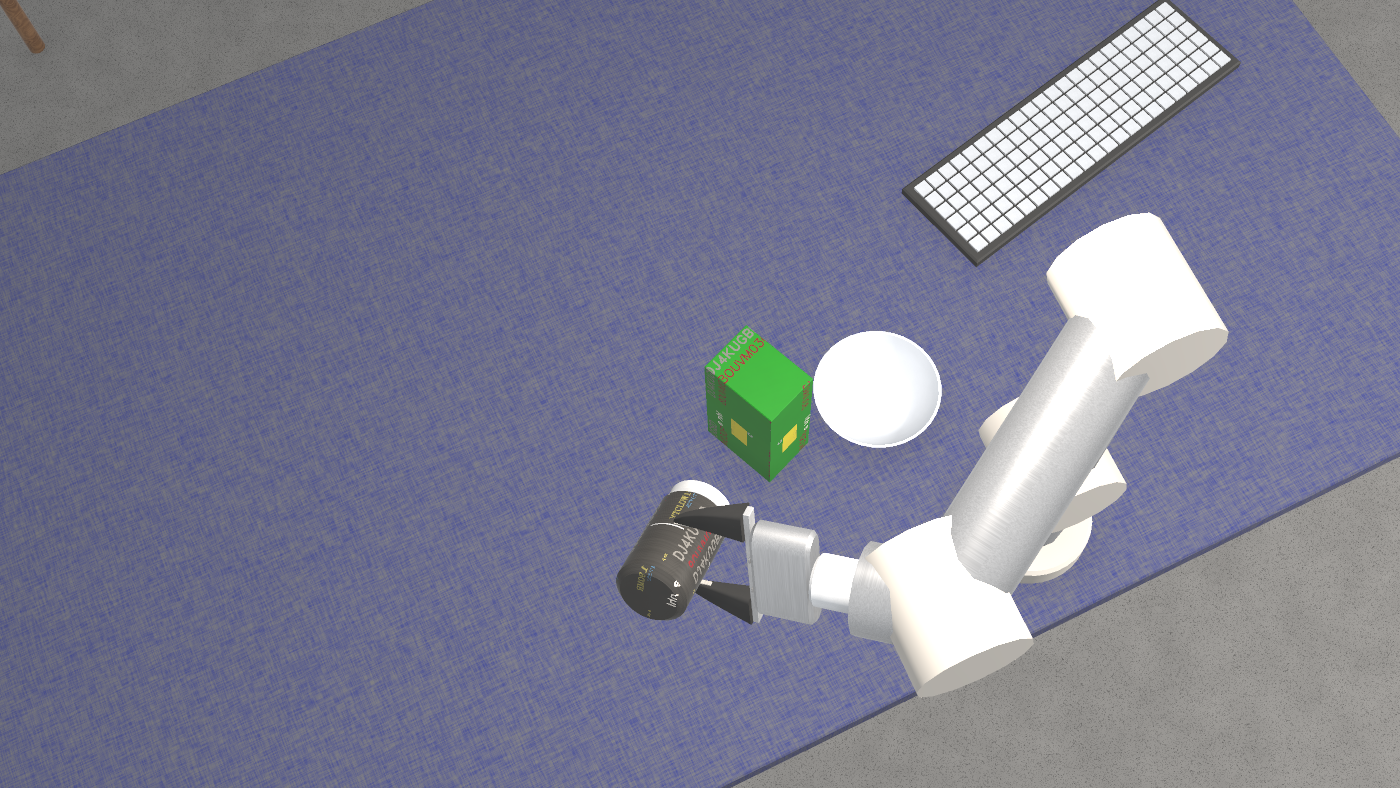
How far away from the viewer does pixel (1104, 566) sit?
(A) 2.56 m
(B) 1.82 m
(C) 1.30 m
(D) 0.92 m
B
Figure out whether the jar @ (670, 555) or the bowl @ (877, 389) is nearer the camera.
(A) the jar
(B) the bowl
A
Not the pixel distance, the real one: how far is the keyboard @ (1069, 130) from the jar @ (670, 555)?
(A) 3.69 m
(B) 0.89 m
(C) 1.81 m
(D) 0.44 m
B
